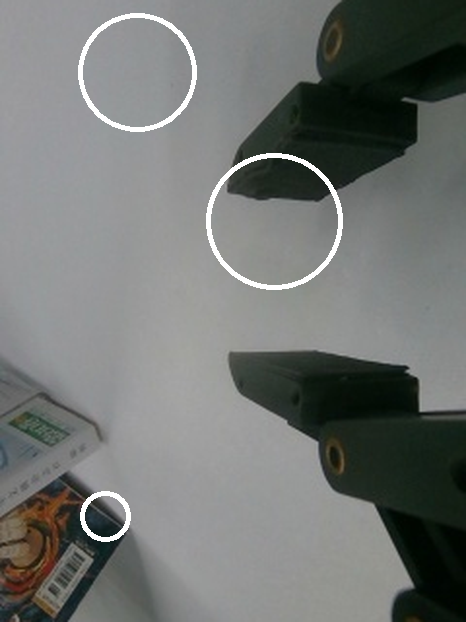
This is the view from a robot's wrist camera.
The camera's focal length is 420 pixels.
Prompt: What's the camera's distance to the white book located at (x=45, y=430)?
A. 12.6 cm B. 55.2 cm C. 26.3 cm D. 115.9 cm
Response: C

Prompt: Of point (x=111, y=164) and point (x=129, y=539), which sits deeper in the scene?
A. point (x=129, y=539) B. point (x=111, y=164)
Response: A

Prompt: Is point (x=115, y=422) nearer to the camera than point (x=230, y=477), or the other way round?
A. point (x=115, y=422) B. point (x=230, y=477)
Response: B

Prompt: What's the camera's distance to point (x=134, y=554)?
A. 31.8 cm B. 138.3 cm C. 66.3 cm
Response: A

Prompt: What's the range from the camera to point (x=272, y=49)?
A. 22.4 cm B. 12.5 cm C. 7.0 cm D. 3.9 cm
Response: B

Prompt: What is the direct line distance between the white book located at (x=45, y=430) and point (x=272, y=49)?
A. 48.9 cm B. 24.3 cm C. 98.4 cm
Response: B

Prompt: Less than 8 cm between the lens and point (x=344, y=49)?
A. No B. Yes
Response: B

